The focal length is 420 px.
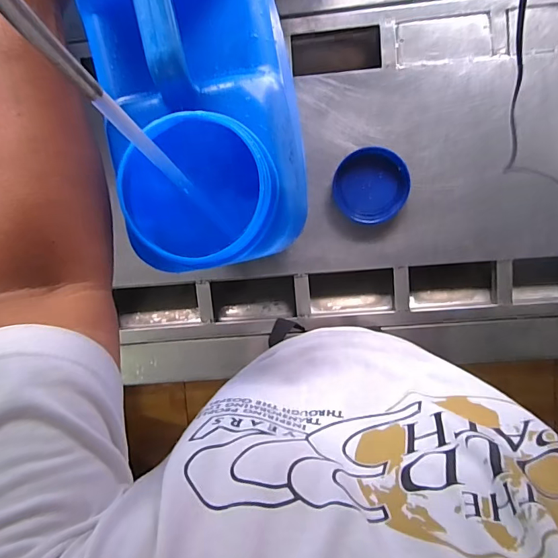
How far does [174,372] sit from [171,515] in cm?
57.7

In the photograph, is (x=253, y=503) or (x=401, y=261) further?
(x=401, y=261)

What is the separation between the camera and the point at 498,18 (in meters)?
0.694

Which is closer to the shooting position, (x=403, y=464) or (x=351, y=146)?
(x=403, y=464)

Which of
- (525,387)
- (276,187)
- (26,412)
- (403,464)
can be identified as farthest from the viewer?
(525,387)

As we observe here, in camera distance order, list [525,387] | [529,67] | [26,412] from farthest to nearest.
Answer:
1. [525,387]
2. [529,67]
3. [26,412]

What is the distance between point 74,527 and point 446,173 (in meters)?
0.707

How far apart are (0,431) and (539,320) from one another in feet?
2.680

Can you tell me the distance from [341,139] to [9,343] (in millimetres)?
613

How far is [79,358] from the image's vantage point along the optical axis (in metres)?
0.263

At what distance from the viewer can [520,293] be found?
31.39 inches

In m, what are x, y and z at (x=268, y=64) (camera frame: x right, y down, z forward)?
(-0.009, -0.190, 0.374)

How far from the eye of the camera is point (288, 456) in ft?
0.921

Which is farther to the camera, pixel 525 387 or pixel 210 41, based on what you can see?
pixel 525 387

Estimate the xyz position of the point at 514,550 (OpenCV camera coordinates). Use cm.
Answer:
(12.0, 13.9, 21.5)

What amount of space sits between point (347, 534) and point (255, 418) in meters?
0.112

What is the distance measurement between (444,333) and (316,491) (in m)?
0.599

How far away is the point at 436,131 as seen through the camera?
2.342ft

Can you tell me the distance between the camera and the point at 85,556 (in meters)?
0.189

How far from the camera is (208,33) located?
361 millimetres

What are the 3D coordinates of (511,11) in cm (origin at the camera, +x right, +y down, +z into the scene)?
(38.2, -44.1, 69.2)

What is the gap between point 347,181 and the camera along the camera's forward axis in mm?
723

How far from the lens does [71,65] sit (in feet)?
0.594
